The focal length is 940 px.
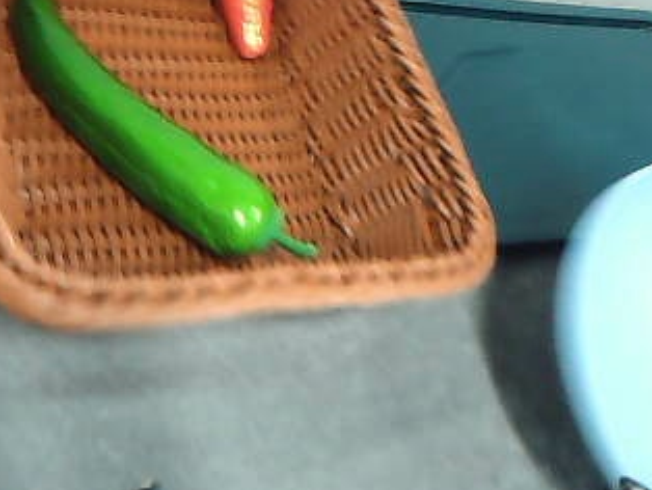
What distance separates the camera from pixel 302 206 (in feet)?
1.32

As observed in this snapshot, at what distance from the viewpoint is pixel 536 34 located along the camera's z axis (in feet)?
1.82

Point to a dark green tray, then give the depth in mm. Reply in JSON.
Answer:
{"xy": [561, 106], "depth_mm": 528}

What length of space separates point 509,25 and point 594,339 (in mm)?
223

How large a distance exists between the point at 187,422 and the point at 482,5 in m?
0.32

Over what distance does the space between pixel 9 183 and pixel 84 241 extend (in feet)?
0.10

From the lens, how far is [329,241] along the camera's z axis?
0.40 metres

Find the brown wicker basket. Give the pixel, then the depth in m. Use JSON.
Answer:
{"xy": [395, 167], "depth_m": 0.391}

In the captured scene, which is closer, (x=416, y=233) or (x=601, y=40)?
(x=416, y=233)

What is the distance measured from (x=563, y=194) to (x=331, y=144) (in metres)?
0.14

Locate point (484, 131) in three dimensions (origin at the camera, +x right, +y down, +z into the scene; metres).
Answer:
(0.082, -0.058, 0.489)

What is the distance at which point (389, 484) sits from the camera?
0.36 meters

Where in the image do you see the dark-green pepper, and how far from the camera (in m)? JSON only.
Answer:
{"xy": [136, 142], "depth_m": 0.350}

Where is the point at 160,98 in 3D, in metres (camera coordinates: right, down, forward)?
(-0.067, -0.060, 0.401)

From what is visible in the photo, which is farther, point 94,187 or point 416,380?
point 416,380

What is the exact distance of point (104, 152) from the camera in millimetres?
359

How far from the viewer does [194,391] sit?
1.143 feet

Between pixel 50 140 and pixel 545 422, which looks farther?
pixel 545 422

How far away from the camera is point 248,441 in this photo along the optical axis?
1.136 ft

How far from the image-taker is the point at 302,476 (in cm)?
34.7
